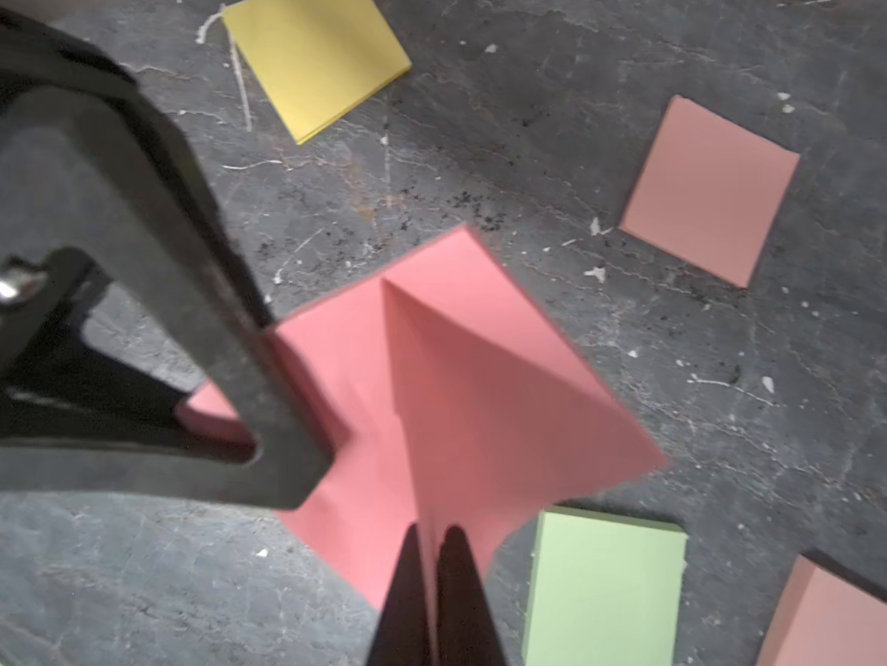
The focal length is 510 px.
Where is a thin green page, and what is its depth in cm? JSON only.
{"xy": [605, 561], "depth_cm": 27.4}
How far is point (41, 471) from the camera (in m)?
0.090
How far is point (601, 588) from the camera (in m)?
0.273
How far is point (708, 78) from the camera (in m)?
0.294
